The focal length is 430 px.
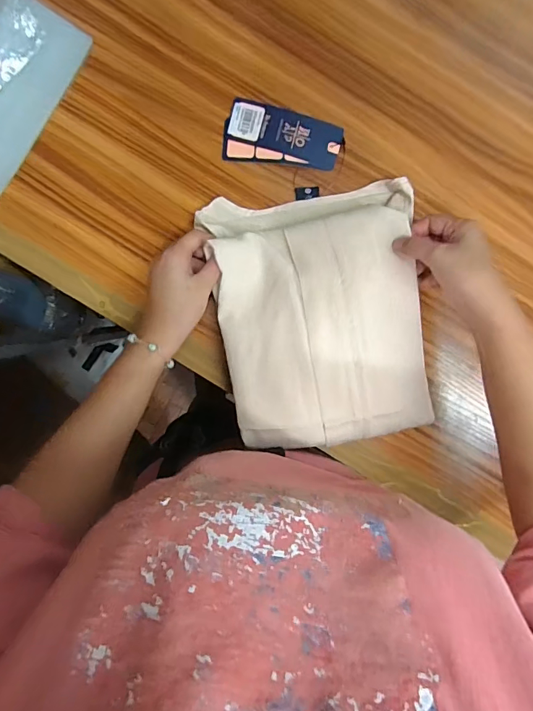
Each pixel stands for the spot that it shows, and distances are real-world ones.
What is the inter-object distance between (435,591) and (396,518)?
47 millimetres

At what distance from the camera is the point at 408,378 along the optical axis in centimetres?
44.6

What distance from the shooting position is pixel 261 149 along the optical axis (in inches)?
18.00

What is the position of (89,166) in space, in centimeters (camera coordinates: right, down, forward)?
(-18.9, -20.2, 46.2)

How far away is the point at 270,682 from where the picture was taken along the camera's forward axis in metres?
0.178

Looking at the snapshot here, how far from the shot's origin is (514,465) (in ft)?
1.130

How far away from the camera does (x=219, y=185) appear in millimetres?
465

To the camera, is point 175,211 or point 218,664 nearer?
point 218,664

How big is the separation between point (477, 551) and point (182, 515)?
16.5cm

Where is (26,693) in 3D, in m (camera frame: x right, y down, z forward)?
(-0.088, 0.124, 0.159)

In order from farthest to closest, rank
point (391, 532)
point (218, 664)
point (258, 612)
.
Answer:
point (391, 532) > point (258, 612) > point (218, 664)

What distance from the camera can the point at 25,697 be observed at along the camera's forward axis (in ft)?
0.519

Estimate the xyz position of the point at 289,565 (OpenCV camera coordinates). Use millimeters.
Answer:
(12, 109, 225)

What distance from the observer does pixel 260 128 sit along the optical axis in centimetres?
45.3

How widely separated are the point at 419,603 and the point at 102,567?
0.151 metres

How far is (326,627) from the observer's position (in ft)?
0.661

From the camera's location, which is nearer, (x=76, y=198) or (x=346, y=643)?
(x=346, y=643)

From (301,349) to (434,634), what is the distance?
27.9 centimetres

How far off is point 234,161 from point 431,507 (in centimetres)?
44.2

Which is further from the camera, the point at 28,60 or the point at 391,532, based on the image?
the point at 28,60

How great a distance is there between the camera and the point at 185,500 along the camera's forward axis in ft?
0.809

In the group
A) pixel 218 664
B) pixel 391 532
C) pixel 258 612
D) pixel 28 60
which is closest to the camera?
pixel 218 664

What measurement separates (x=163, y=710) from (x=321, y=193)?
1.453ft
